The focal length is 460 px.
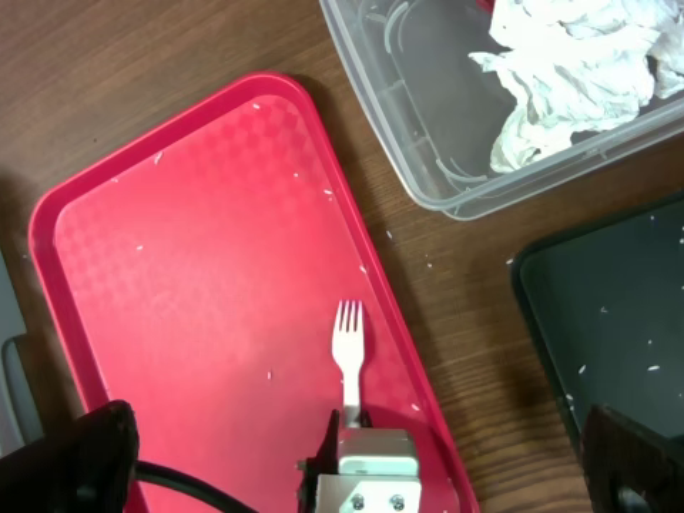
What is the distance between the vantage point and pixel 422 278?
0.35 m

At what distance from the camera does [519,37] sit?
0.968 ft

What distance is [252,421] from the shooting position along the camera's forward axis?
15.27 inches

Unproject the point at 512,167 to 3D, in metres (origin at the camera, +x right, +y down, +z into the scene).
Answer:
(0.113, -0.059, 0.302)

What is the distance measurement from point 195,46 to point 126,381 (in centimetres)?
30.3

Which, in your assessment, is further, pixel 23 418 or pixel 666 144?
pixel 23 418

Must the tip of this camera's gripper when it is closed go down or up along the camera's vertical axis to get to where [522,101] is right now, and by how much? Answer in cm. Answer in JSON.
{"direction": "up", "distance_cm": 13.8}

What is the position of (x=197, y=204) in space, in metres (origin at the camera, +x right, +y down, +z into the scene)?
(-0.123, -0.044, 0.398)

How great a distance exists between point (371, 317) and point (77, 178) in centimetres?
29.0

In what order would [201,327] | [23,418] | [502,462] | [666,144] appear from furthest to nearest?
1. [23,418]
2. [201,327]
3. [502,462]
4. [666,144]

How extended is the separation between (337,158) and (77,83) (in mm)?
267

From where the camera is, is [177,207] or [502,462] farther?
[177,207]

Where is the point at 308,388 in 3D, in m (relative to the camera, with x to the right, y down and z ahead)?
(-0.026, 0.106, 0.373)

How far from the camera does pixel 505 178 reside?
276mm

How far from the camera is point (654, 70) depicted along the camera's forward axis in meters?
0.29

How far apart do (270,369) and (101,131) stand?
26.7 centimetres

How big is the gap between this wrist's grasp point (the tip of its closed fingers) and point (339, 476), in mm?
147

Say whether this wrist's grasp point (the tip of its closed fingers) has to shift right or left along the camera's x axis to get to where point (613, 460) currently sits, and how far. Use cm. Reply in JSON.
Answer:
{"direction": "right", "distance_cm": 4.6}

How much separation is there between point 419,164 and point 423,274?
0.08 meters

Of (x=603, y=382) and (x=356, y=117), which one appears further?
(x=356, y=117)

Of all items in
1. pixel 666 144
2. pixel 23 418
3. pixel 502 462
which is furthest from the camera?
pixel 23 418

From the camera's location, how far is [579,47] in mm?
287

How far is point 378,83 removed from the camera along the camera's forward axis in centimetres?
34.3

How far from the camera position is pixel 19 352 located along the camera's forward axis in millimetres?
456

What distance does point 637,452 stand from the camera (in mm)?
75

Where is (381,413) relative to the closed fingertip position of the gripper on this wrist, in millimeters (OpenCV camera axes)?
(27, 87, 261)

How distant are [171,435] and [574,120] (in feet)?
1.33
